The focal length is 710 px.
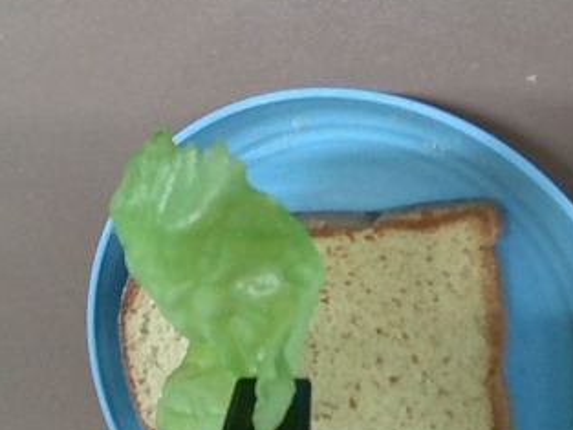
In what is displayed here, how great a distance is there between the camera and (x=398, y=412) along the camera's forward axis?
235 mm

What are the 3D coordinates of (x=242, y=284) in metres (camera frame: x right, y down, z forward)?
(-0.009, 0.015, 0.153)

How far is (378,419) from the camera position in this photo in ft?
0.780

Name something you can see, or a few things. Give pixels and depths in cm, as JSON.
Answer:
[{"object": "lettuce", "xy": [218, 264], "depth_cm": 15.2}, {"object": "blue plate", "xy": [557, 273], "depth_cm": 21.6}, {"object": "bread", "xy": [374, 337], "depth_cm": 23.2}]

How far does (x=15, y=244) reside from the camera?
0.322 metres

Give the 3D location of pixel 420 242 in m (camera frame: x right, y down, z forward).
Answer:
(0.042, 0.009, 0.224)

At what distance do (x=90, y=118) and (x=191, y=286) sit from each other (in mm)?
160

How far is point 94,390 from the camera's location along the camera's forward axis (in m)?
0.324

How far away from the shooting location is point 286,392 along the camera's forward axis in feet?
0.500

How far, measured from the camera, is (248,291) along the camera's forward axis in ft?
0.504

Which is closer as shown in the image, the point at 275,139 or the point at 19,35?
the point at 275,139

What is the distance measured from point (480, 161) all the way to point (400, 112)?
30 millimetres

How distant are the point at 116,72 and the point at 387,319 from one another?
0.472 feet

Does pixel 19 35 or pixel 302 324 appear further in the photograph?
pixel 19 35

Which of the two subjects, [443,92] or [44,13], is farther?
[44,13]

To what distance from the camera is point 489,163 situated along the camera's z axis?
0.213m

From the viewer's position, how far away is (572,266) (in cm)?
21.1
